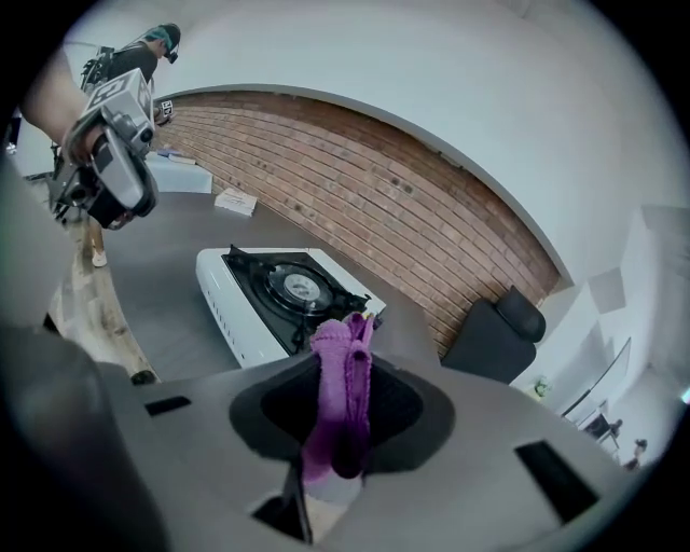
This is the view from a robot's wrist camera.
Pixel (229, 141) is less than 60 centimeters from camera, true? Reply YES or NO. NO
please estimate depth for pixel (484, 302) 63.6 centimeters
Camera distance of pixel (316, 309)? 25.7 centimeters
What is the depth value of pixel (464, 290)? 73.2 centimeters
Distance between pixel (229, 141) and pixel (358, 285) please 140.9 centimeters
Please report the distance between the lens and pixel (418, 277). 78.5 centimeters
